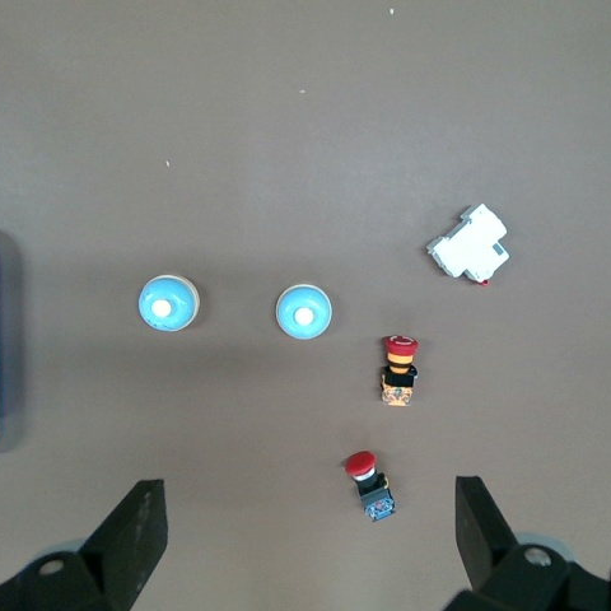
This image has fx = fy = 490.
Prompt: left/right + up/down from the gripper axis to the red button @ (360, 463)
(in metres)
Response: 0.037 m right, 0.177 m down.

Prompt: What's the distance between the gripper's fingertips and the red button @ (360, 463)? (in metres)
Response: Approximately 0.448 m.

